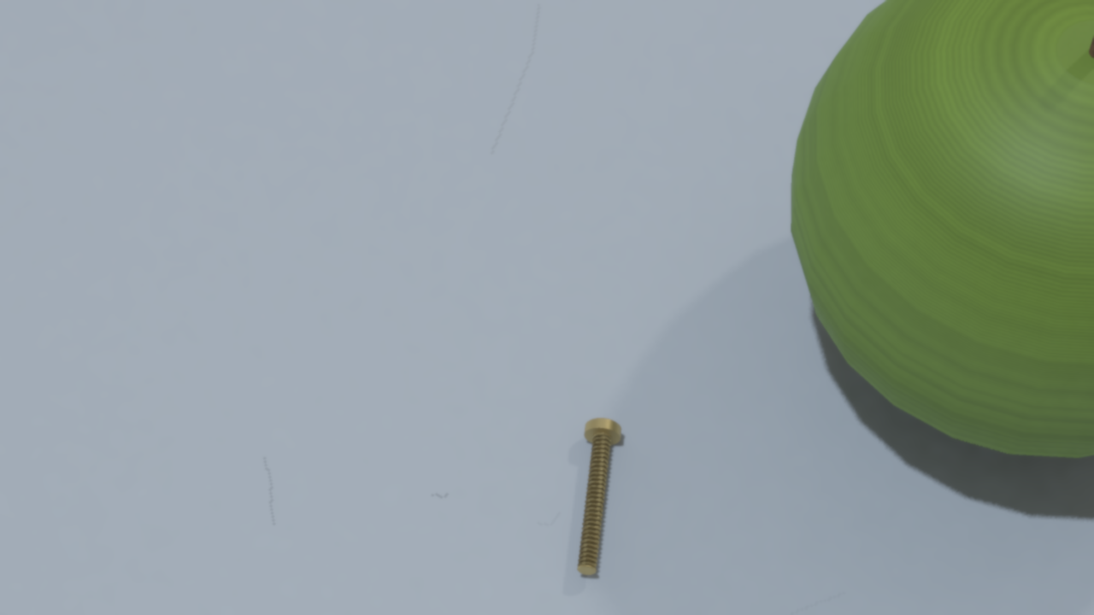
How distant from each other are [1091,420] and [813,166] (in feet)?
0.174

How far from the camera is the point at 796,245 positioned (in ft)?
1.168

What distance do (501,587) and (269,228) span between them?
7.5cm

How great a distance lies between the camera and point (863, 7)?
0.420 meters

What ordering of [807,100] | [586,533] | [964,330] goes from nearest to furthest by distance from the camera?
[964,330] < [586,533] < [807,100]

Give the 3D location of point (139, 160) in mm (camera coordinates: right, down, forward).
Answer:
(-68, -25, 403)

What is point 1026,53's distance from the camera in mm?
327

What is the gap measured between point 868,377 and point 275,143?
113mm

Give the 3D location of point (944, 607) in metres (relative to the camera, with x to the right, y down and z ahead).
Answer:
(0.059, 0.045, 0.360)

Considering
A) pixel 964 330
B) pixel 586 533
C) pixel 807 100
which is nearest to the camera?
pixel 964 330

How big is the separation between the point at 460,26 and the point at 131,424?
0.093 m

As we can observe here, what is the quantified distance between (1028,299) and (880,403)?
59 millimetres

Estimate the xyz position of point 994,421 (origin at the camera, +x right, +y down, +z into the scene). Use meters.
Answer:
(0.063, 0.016, 0.339)

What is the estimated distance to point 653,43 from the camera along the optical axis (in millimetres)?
416

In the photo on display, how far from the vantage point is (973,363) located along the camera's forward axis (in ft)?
1.084

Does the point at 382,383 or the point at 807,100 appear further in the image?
the point at 807,100

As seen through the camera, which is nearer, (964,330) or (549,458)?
(964,330)

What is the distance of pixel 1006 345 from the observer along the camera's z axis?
32.7 cm

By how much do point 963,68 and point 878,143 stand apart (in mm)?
15

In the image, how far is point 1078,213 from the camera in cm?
31.9

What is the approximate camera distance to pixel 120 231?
15.56 inches

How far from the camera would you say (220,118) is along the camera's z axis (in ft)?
1.336

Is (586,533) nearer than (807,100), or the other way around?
(586,533)
